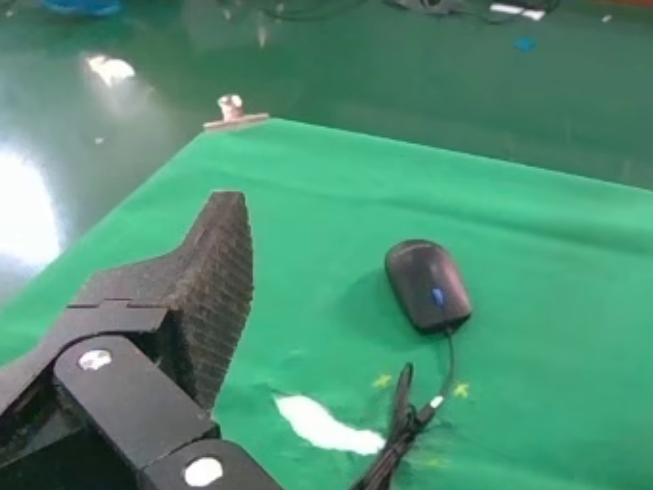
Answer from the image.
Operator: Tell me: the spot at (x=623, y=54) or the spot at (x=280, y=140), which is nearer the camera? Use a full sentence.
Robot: Of the spot at (x=623, y=54) and the spot at (x=280, y=140), the shallower in depth is the spot at (x=280, y=140).
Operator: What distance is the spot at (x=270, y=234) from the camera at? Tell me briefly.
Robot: The depth of the spot at (x=270, y=234) is 0.84m.
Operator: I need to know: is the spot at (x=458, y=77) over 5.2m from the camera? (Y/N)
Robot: N
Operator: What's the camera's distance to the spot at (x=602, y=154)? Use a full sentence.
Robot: Along the camera's viewing axis, the spot at (x=602, y=154) is 2.18m out.
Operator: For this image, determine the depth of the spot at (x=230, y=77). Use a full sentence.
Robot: Relative to the camera, the spot at (x=230, y=77) sits at a depth of 2.71m.
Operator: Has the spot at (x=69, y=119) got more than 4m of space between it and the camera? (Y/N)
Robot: N
